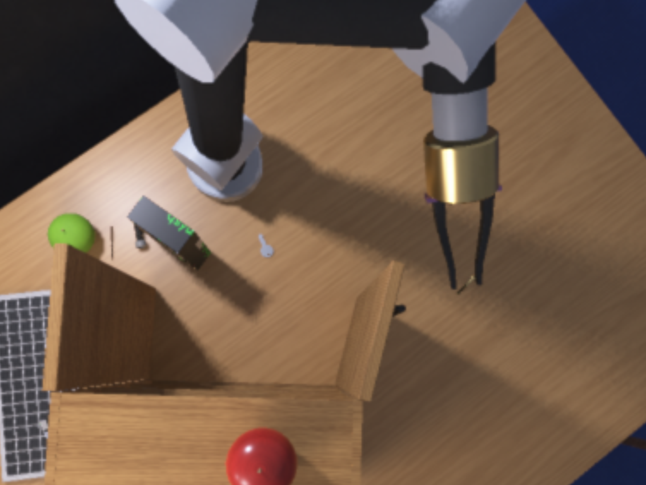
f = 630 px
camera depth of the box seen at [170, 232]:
36 inches
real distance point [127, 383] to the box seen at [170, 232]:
9 inches
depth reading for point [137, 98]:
55 inches
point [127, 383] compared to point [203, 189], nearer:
point [127, 383]
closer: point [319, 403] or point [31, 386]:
point [319, 403]
